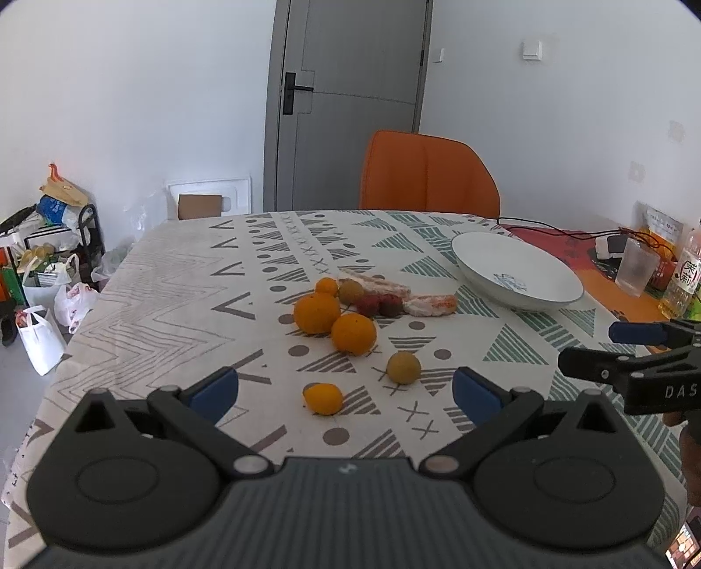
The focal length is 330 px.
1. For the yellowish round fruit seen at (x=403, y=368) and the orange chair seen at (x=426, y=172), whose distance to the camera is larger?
orange chair
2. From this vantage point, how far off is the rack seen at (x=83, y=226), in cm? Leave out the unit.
124.1
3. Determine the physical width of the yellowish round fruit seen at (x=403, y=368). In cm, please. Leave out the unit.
2.9
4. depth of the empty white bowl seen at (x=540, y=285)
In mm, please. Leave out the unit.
425
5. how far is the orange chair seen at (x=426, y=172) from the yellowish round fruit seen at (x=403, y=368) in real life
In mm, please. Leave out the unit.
816
